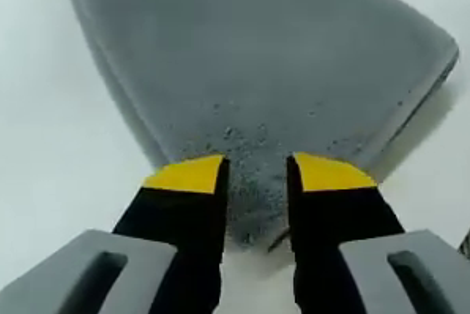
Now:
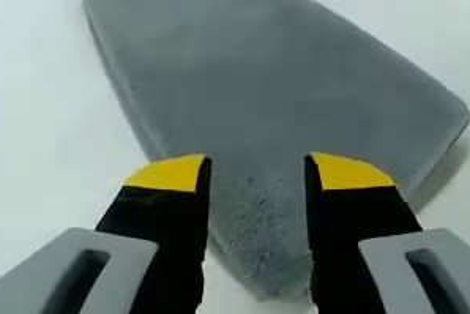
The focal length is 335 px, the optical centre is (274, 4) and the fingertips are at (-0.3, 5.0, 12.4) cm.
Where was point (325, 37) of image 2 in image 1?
out of view
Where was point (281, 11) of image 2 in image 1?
out of view
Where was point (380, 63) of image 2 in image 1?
[364, 2]
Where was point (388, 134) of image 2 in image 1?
[371, 73]
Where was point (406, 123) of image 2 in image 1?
[390, 60]
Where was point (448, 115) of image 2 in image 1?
[435, 48]
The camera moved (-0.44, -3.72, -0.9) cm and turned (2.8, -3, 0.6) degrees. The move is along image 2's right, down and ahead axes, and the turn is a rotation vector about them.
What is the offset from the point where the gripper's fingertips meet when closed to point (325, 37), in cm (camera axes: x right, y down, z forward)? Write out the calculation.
Match in image 1: out of view, so can't triangulate
Depth by eye ≈ 26.5 cm
Right of the camera = (x - centre x) · depth / focal length = (325 - 274) · 26.5 / 335 = 4.0 cm
Down from the camera = (y - centre y) · depth / focal length = (37 - 4) · 26.5 / 335 = 2.6 cm
From the fingertips = (right, down, depth) - fingertips = (4.0, 2.6, 26.5) - (-0.3, 5.0, 12.4) = (4.3, -2.4, 14.1) cm
If I closed now, would that point be between the fingertips? no
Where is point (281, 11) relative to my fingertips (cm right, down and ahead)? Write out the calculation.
Match in image 1: out of view, so can't triangulate
Depth by eye ≈ 29.6 cm
Right of the camera = (x - centre x) · depth / focal length = (281 - 274) · 29.6 / 335 = 0.6 cm
Down from the camera = (y - centre y) · depth / focal length = (11 - 4) · 29.6 / 335 = 0.6 cm
From the fingertips = (right, down, depth) - fingertips = (0.6, 0.6, 29.6) - (-0.3, 5.0, 12.4) = (0.9, -4.4, 17.2) cm
If I closed now, would that point be between the fingertips? no
